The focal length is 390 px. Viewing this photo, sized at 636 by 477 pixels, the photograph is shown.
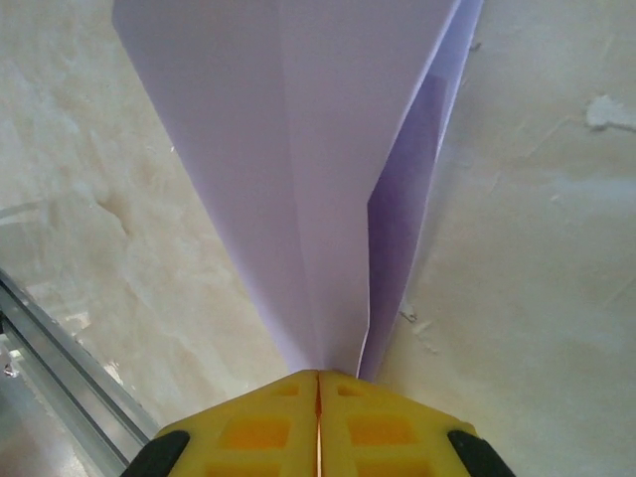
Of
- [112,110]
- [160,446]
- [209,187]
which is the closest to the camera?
[160,446]

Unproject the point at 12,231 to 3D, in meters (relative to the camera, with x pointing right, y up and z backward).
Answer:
(-0.182, 0.007, -0.230)

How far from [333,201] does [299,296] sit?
0.087 feet

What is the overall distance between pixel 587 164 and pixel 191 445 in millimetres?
73

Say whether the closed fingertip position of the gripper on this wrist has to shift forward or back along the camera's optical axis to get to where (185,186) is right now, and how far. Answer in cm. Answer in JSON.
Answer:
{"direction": "forward", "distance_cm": 2.3}

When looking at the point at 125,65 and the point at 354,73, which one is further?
the point at 125,65

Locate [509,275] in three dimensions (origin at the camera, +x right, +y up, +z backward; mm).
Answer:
(32, -6, -66)

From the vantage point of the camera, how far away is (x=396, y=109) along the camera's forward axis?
0.07 metres

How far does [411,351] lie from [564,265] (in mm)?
33

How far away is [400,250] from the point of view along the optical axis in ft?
0.25

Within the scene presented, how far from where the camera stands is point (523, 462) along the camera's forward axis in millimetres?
71

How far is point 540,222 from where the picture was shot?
6.1 centimetres

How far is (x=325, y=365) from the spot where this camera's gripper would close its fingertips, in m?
0.006

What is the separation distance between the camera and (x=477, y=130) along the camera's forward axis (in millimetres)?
64

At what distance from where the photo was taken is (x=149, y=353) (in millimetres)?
152

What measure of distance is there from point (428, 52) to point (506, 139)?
19 millimetres

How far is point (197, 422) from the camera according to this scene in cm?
6.7

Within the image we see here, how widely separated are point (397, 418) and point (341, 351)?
2.4cm

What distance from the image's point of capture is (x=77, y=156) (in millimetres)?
157

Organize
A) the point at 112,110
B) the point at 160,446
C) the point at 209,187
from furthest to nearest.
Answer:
the point at 112,110 > the point at 209,187 > the point at 160,446

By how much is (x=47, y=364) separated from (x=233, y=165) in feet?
0.74

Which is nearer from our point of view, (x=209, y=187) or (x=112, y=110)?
(x=209, y=187)

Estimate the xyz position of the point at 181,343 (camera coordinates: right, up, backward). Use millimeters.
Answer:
(-48, -35, -136)

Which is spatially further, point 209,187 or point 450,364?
point 209,187

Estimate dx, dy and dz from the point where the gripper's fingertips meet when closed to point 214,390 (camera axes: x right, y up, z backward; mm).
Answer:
(-35, -14, -36)

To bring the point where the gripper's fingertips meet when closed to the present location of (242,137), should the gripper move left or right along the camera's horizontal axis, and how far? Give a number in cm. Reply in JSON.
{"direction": "left", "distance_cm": 1.9}

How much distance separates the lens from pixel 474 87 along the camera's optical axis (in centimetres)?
6.3
